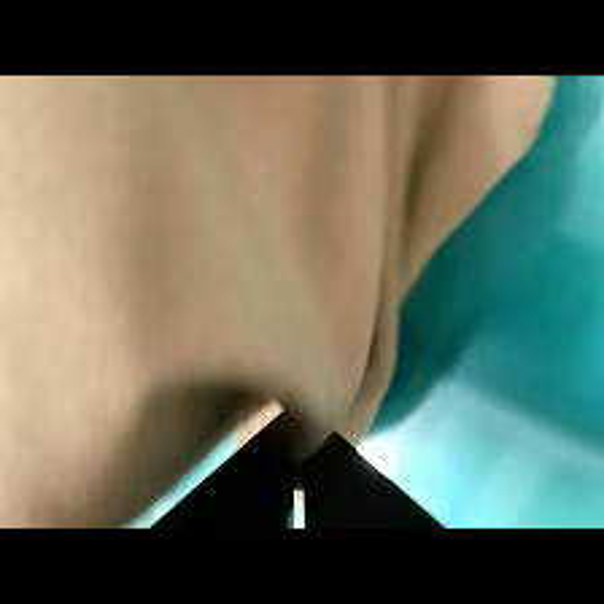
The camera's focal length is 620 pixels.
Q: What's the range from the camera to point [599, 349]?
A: 0.122 m
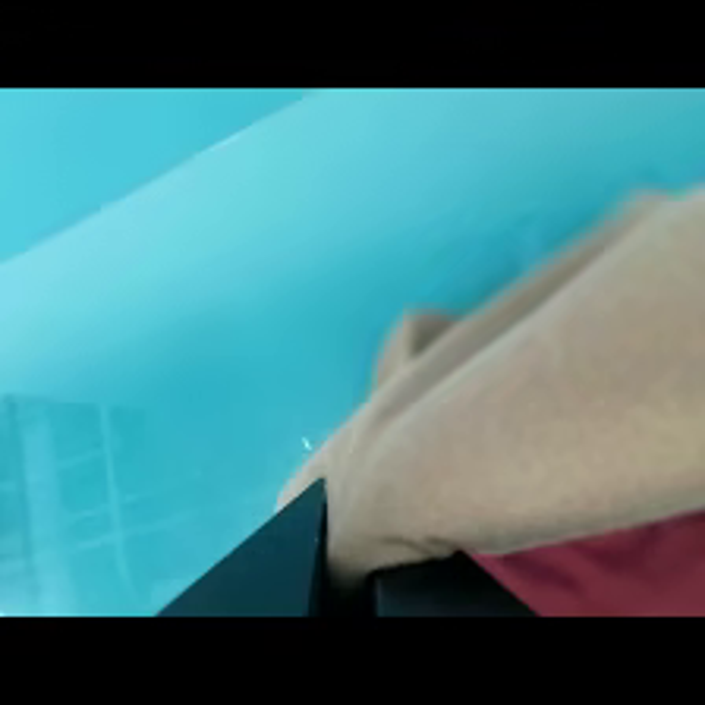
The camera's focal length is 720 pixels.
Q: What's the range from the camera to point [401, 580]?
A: 0.125 m
